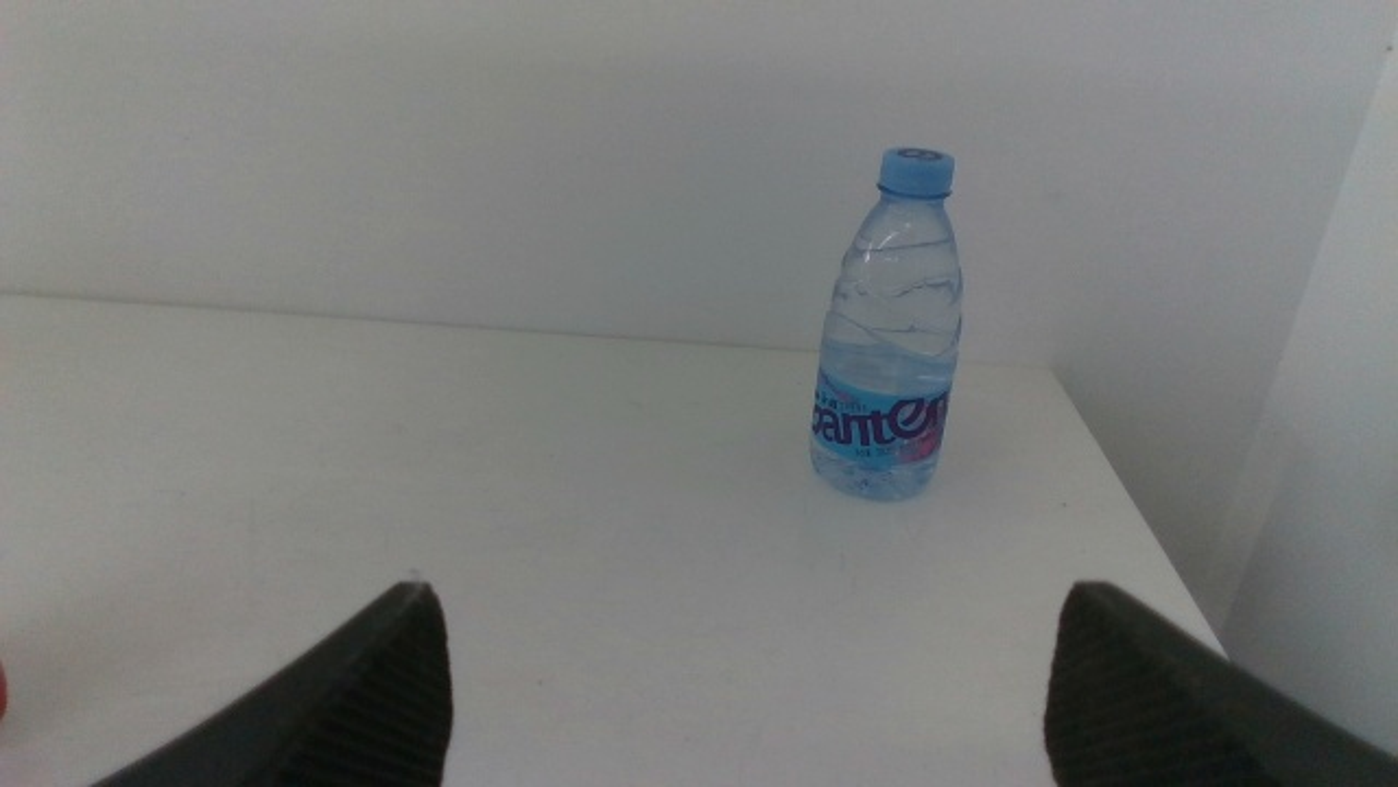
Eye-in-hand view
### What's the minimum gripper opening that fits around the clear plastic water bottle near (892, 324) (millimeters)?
About 60mm, judging by the image.

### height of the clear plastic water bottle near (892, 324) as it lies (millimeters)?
It's 167mm tall.

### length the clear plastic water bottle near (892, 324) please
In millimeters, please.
It's about 167mm long.

